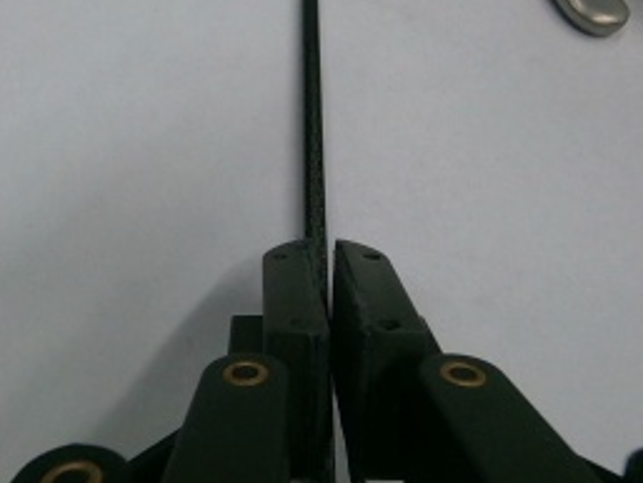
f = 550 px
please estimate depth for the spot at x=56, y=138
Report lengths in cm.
I'd estimate 12.4 cm.
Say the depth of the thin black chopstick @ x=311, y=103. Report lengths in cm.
Close to 13.9 cm.
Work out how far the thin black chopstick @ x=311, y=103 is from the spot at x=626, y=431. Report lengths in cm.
They're about 10.3 cm apart.
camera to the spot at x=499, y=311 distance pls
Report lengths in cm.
12.7 cm or so.
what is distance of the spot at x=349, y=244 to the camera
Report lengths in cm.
9.8 cm, roughly.
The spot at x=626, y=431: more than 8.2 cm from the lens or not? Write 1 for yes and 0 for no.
1
